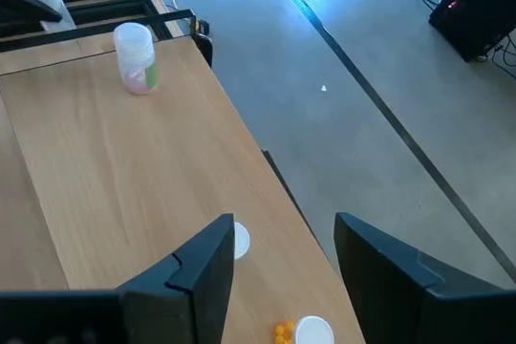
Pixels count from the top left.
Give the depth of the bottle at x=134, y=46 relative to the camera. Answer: Approx. 10.9 in.
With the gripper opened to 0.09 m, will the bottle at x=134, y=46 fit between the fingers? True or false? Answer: True.
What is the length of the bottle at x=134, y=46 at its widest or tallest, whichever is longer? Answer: Approx. 2.6 in.
